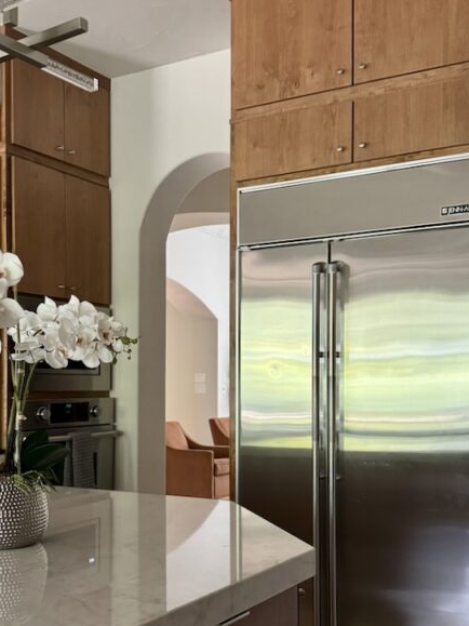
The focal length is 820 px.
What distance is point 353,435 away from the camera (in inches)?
128

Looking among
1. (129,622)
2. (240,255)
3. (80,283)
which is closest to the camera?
(129,622)

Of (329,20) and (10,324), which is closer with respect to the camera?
(10,324)

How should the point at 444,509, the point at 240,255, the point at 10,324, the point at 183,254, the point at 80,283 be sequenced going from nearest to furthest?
the point at 10,324 → the point at 444,509 → the point at 240,255 → the point at 80,283 → the point at 183,254

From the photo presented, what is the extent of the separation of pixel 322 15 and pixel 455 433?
70.0 inches

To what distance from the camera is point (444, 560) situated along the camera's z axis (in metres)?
3.02

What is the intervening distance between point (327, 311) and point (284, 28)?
4.04 feet

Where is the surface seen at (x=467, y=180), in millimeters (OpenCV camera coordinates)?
(854, -483, 3106)

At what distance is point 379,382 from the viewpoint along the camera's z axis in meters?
3.20

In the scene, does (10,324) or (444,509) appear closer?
(10,324)

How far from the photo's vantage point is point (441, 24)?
3.23 metres

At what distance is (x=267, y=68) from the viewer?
361cm

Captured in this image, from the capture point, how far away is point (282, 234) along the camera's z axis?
11.5ft

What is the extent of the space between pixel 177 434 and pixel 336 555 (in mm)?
5827

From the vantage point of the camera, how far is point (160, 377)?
4.87 meters

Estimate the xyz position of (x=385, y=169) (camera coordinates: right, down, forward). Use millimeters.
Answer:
(587, -556, 3290)

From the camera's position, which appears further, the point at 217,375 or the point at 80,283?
the point at 217,375

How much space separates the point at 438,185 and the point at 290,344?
0.85 m

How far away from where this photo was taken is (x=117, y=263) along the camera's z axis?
15.3 feet

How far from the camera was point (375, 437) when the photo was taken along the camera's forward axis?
10.5 feet

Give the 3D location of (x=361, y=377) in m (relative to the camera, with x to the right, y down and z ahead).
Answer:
(0.50, 0.26, 3.25)

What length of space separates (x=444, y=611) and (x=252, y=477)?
935mm

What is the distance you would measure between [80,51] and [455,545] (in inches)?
122
